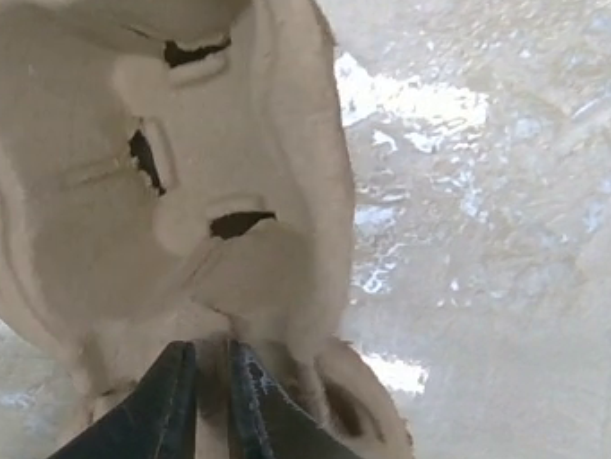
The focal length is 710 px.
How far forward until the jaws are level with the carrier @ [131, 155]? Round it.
0.07 metres
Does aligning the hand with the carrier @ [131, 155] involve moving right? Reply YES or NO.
NO
